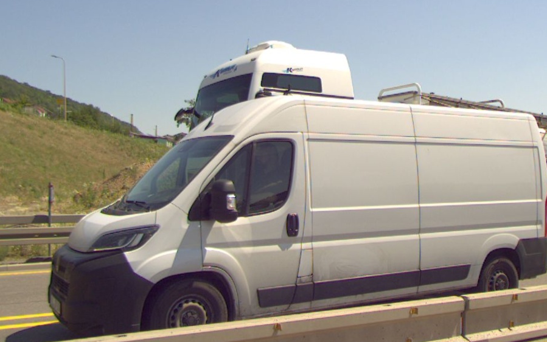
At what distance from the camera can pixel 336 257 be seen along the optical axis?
6036 mm

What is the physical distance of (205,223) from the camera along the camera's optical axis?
18.0ft

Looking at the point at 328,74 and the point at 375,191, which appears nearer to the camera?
the point at 375,191

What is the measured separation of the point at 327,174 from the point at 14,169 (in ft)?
112

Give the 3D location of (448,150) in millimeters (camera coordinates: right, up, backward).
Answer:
(2063, 237, -6897)

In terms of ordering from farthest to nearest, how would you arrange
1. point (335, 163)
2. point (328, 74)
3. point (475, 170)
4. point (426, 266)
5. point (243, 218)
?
1. point (328, 74)
2. point (475, 170)
3. point (426, 266)
4. point (335, 163)
5. point (243, 218)

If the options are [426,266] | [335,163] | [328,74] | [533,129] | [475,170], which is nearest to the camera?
[335,163]

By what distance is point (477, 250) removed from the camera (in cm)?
706

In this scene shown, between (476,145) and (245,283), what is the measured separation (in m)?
3.42

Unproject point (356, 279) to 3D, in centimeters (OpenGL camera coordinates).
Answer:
(87, -108, -613)

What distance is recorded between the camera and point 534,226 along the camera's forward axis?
7558 mm

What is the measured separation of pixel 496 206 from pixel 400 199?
5.05 ft

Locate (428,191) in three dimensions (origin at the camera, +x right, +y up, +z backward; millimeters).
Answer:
(1780, -222, -6688)

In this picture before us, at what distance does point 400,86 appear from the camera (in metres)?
12.6

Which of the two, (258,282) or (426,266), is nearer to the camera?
(258,282)

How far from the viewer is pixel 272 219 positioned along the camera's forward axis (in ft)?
18.7

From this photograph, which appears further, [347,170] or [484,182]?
[484,182]

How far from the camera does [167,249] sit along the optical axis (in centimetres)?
546

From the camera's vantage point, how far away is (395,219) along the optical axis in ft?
21.2

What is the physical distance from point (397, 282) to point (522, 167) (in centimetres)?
246

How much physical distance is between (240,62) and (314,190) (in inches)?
213

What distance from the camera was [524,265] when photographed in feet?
24.6

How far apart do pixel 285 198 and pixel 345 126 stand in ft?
3.27
